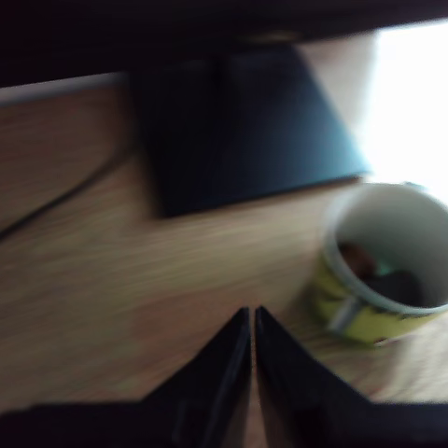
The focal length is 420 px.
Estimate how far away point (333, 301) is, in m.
0.282
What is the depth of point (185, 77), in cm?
47.2
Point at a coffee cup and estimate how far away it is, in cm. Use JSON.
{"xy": [396, 263], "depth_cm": 31.6}
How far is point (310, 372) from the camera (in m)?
0.089
